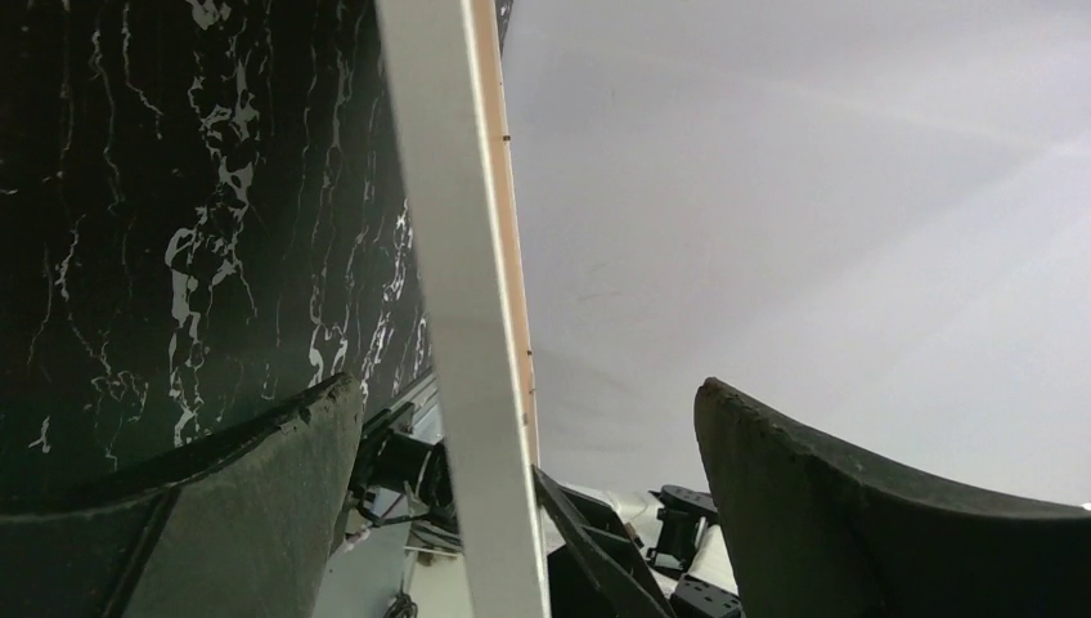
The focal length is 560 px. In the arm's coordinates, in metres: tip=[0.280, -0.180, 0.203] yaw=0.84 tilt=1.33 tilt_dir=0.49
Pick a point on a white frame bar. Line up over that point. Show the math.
White frame bar: pixel (441, 52)
Where the gripper would land: left of the picture
Offset right in the picture: about 0.071 m
Offset up in the picture: about 0.034 m
Picture right, in the arm's axes = (cos(yaw), sin(yaw)) = (cos(0.84), sin(0.84)) = (0.667, 0.745)
Picture up, in the arm's axes = (-sin(yaw), cos(yaw)) = (-0.745, 0.667)
Move = offset right * picture right + offset up * picture up = 0.071 * (0.667, 0.745) + 0.034 * (-0.745, 0.667) = (0.022, 0.076) m
Target = tip + move = (0.280, -0.180) + (0.022, 0.076) = (0.302, -0.104) m
Length of the move = sqrt(0.022^2 + 0.076^2) = 0.079 m
Already lined up (within 0.02 m)? 0.079 >= 0.02, so no
